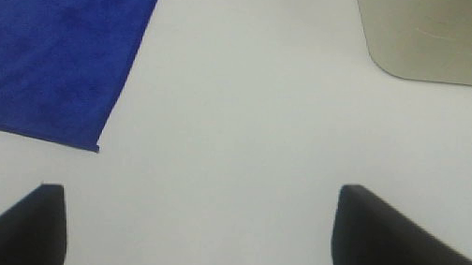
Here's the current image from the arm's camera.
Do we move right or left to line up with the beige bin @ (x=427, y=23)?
right
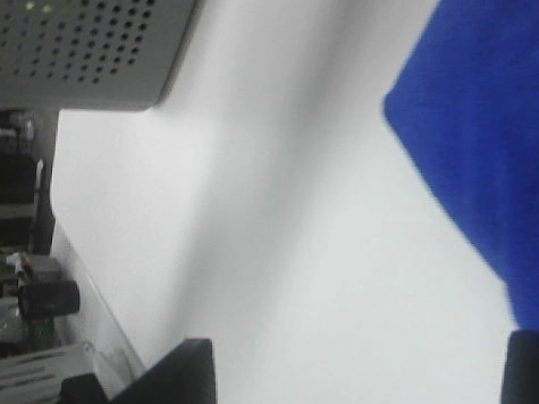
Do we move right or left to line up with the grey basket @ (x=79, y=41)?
left
